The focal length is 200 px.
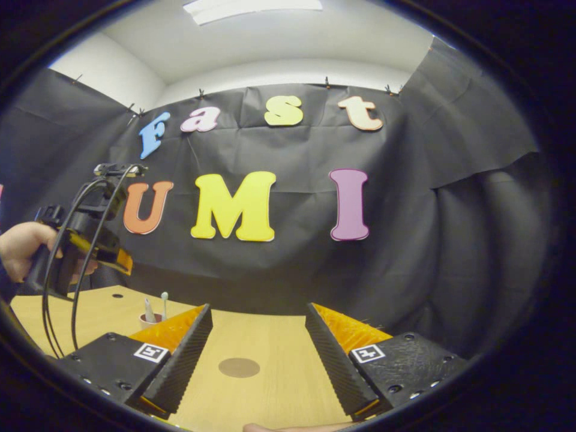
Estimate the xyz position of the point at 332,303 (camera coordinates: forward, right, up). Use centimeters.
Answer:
(67.2, 18.4, -38.6)

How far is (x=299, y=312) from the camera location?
0.681 m

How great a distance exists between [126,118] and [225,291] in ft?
5.469

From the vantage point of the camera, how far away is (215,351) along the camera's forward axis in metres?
0.357

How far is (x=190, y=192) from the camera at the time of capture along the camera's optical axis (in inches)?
31.21

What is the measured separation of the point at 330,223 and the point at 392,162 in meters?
0.412

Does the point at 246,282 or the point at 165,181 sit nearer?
the point at 246,282

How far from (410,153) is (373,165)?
0.226m

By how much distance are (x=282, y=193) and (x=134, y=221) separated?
772 mm

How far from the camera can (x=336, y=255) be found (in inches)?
26.80

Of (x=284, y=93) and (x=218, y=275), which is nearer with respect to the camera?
(x=218, y=275)

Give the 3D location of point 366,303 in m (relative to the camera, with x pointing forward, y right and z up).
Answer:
(0.645, 0.322, -0.381)

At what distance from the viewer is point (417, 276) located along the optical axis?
1.976 feet

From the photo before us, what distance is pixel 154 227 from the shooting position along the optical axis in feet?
2.463

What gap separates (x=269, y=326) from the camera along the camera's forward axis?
1.882ft

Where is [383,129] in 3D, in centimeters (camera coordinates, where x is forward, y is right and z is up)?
(74.4, 46.6, 45.8)

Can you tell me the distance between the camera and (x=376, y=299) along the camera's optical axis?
0.636 metres

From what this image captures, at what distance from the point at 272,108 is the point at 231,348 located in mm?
1168

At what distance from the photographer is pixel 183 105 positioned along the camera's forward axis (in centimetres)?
97.2

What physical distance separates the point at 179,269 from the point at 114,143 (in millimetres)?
1218
